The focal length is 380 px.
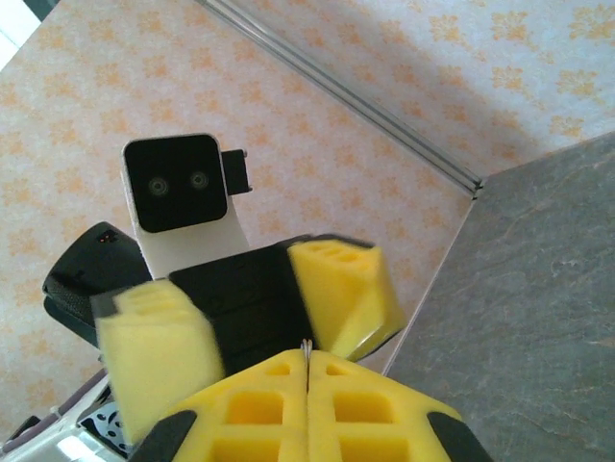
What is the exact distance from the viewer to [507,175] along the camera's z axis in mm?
733

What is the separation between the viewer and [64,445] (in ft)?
0.981

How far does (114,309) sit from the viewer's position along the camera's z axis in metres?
0.115

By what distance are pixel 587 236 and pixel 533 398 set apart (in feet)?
0.714

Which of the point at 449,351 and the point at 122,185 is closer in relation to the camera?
the point at 449,351

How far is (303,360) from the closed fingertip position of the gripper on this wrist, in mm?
12

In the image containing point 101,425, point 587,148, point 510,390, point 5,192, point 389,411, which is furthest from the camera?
point 5,192

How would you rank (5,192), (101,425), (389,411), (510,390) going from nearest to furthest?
(389,411) → (101,425) → (510,390) → (5,192)

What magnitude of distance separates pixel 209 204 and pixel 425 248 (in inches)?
29.55

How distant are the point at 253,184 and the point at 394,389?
74.4cm

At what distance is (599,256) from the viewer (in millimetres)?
444

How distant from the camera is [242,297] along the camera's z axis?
0.550 feet

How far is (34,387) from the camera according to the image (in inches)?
27.03

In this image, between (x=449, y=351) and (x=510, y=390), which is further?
(x=449, y=351)

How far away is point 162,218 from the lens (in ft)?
0.546

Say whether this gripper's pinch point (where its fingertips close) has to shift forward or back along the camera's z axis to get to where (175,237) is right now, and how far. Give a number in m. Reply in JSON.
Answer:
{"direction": "forward", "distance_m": 0.082}

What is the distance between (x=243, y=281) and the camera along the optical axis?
17.2cm

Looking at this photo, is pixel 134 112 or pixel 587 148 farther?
pixel 134 112

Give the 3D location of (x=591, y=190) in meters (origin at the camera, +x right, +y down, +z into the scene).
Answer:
(0.388, -0.052, 0.515)

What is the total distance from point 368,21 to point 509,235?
430 millimetres

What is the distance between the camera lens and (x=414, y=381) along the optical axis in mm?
625

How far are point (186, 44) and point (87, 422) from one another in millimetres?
733

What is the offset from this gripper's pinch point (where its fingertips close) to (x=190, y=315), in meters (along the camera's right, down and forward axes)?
(-0.034, -0.011, 0.011)

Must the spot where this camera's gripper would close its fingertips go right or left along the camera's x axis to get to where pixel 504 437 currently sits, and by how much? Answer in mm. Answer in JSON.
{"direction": "right", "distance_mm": 217}

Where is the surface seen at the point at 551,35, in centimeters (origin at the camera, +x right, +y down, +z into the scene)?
(30.8, -24.7, 47.7)

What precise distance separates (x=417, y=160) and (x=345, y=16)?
357mm

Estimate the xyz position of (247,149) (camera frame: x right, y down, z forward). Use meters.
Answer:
(-0.135, -0.165, 0.794)
